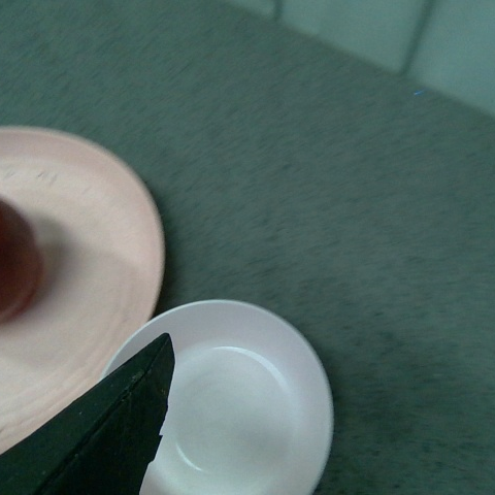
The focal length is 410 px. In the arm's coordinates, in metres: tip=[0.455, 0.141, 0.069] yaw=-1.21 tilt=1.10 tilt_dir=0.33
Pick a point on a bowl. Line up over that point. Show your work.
Bowl: pixel (245, 430)
Going straight down, the gripper lands at: (294, 440)
Gap right in the image ≈ -0.028 m
Gap up in the image ≈ 0.006 m
Image right, in the arm's axes = (cos(yaw), sin(yaw)) = (cos(-1.21), sin(-1.21)) = (0.353, -0.936)
Image up, in the arm's axes = (-sin(yaw), cos(yaw)) = (0.936, 0.353)
Move = gap right × image right + gap up × image up = -0.028 × (0.353, -0.936) + 0.006 × (0.936, 0.353) = (-0.004, 0.028) m
Target = tip + move = (0.455, 0.141) + (-0.004, 0.028) = (0.451, 0.169) m
Length of the move = √((-0.004)² + 0.028²) = 0.028 m
Lined up before moving (within 0.02 m)? 0.028 ≥ 0.02, so no
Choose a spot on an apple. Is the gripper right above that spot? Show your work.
Apple: pixel (5, 257)
Going straight down, the gripper lands at: (294, 440)
Gap right in the image ≈ -0.165 m
Gap up in the image ≈ 0.081 m
Image right, in the arm's axes = (cos(yaw), sin(yaw)) = (cos(-1.21), sin(-1.21)) = (0.353, -0.936)
Image up, in the arm's axes = (-sin(yaw), cos(yaw)) = (0.936, 0.353)
Move = gap right × image right + gap up × image up = -0.165 × (0.353, -0.936) + 0.081 × (0.936, 0.353) = (0.018, 0.183) m
Target = tip + move = (0.455, 0.141) + (0.018, 0.183) = (0.473, 0.324) m
Length of the move = √(0.018² + 0.183²) = 0.184 m
Lined up (within 0.02 m)? 0.184 ≥ 0.02, so no
